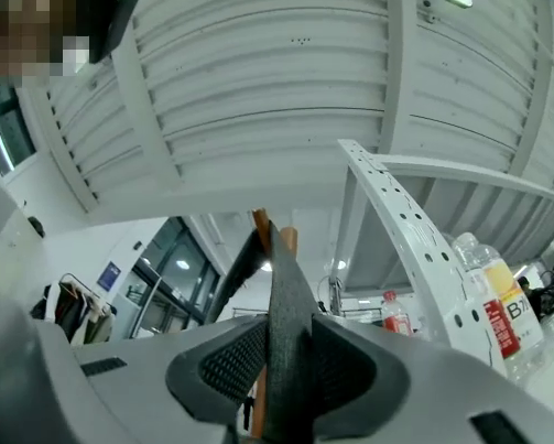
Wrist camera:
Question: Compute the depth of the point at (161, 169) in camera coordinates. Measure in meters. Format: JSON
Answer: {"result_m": 1.457}

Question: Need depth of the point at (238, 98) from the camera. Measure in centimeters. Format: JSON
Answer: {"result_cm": 108.6}

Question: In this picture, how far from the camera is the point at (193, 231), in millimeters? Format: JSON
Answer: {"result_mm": 4495}

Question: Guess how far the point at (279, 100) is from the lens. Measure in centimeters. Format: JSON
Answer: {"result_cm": 108.2}

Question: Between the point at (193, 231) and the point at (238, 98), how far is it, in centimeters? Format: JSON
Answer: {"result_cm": 416.6}

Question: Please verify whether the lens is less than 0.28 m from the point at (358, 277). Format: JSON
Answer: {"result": false}

